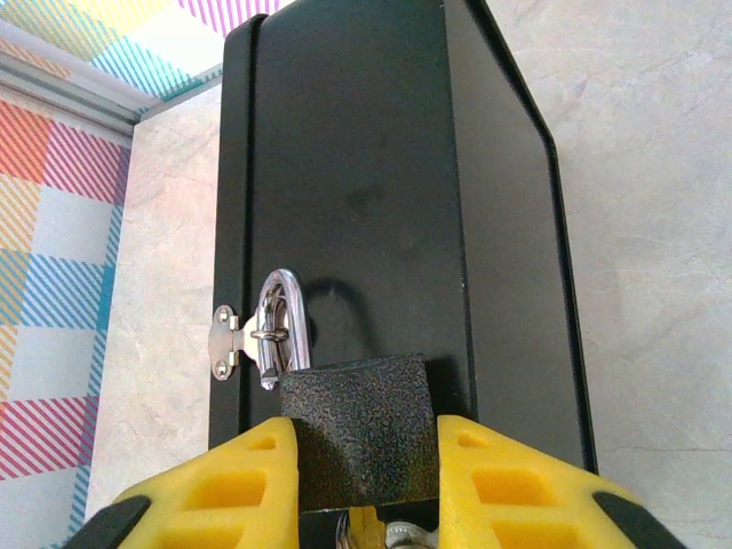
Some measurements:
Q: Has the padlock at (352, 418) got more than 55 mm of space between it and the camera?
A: yes
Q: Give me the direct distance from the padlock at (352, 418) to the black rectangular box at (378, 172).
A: 65 mm
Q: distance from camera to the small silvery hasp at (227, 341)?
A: 138 mm
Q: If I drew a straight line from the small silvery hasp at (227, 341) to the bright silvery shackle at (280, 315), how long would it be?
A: 24 mm
